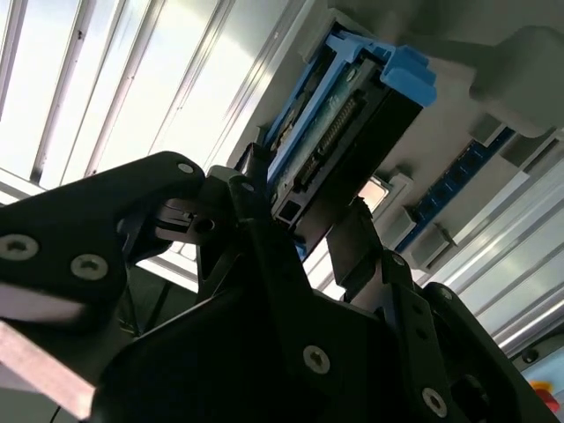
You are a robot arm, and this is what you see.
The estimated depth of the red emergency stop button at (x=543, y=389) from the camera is 35.9 centimeters.
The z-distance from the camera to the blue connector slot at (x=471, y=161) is 26.1 centimeters.
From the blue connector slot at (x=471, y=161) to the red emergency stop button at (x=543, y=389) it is 27.6 centimeters.
